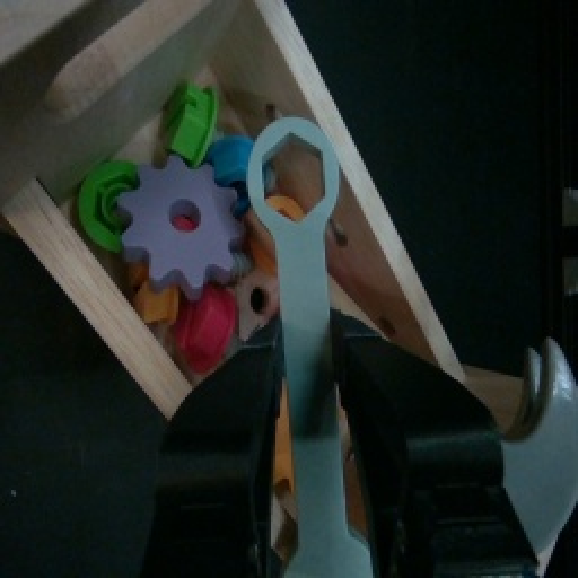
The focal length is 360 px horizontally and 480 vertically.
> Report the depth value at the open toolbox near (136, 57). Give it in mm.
106
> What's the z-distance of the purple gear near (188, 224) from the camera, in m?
0.167
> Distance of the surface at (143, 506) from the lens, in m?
0.191
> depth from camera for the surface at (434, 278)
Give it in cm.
27.2
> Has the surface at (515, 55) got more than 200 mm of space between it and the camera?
Yes
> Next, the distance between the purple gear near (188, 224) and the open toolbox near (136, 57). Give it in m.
0.068
